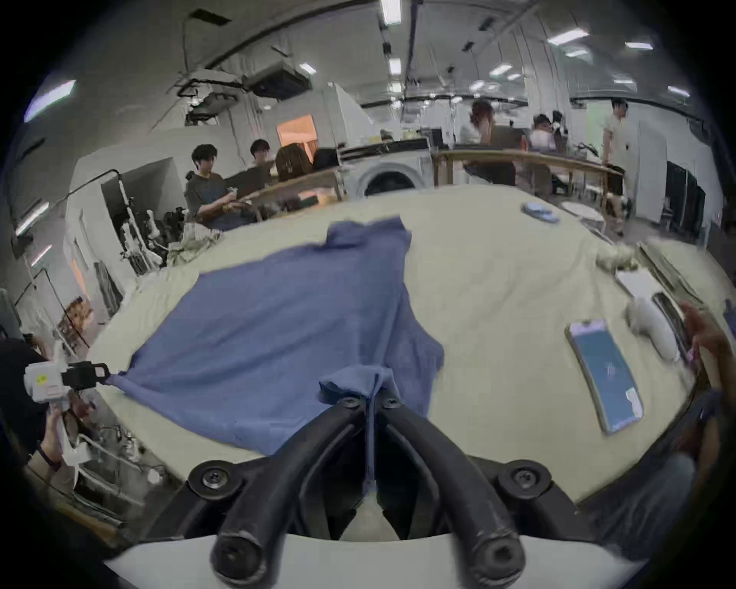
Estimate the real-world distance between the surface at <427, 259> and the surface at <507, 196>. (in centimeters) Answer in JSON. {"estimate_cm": 64.4}
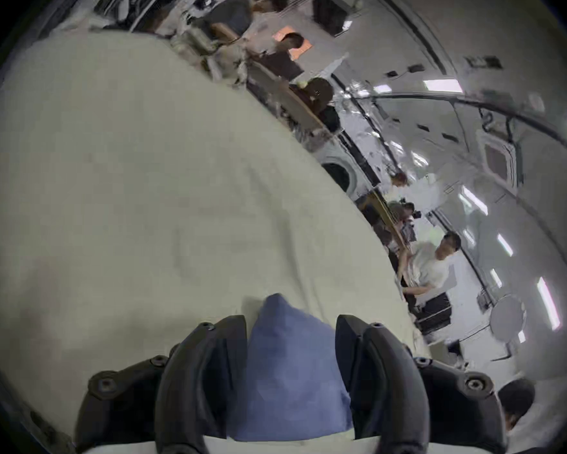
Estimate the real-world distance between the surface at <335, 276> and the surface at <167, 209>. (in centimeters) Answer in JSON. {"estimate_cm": 29.8}
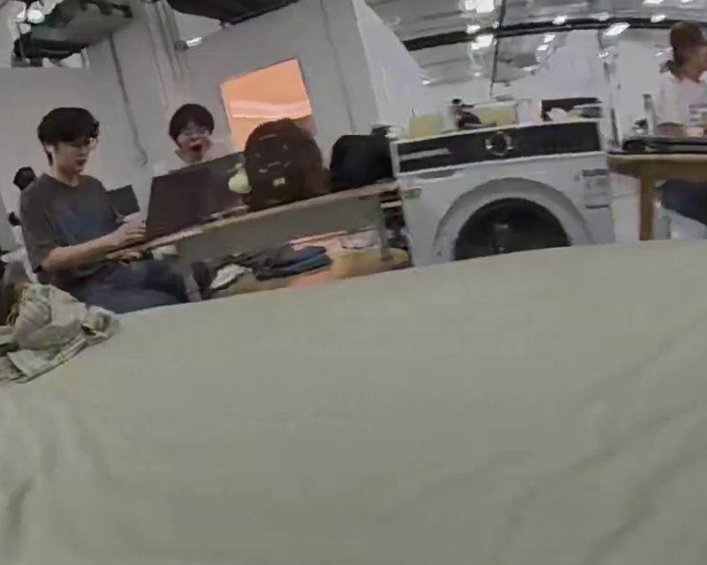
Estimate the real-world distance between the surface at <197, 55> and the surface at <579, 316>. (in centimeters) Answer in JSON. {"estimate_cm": 678.6}
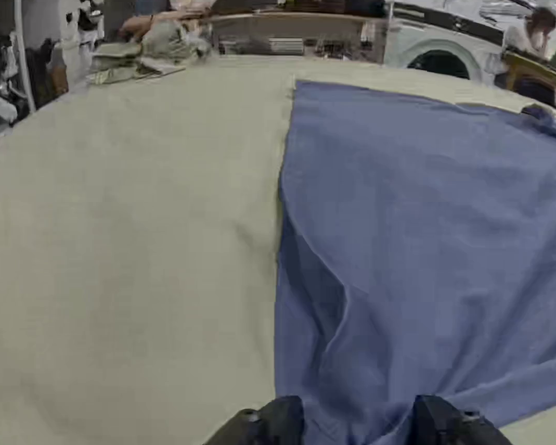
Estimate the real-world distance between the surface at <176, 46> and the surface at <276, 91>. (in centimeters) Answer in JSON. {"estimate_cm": 49.9}
